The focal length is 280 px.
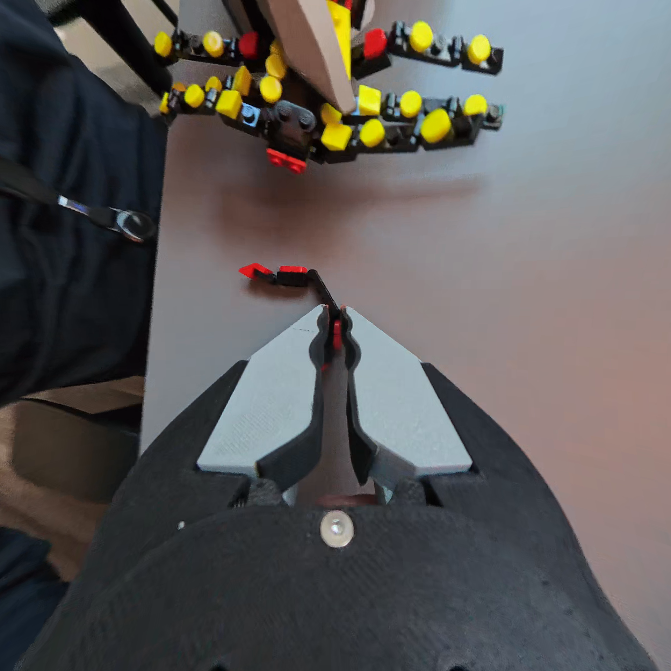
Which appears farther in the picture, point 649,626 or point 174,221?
point 174,221

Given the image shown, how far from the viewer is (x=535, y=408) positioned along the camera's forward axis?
12.6 centimetres

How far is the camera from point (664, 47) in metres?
0.112

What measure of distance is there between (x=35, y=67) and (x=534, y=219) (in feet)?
1.143

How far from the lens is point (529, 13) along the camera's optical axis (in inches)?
5.02

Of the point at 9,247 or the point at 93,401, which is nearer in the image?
the point at 9,247

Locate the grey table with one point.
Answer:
(472, 290)

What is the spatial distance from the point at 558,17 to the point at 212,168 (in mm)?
192

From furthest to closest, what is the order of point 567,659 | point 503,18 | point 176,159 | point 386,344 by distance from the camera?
1. point 176,159
2. point 503,18
3. point 386,344
4. point 567,659

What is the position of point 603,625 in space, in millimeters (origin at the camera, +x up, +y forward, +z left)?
(-44, 43, -41)

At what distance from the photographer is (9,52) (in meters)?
0.189

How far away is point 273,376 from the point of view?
0.089 metres

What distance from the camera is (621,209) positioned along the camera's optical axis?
116 mm

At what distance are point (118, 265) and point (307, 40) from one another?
0.831 ft

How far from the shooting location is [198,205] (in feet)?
0.622

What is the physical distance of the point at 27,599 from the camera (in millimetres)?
178

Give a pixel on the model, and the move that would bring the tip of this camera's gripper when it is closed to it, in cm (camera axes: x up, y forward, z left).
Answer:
[290, 123], offset (6.7, -4.6, 1.7)

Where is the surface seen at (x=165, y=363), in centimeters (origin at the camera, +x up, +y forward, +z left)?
(-2.0, 19.9, 12.0)

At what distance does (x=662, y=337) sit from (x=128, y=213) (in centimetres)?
34.9
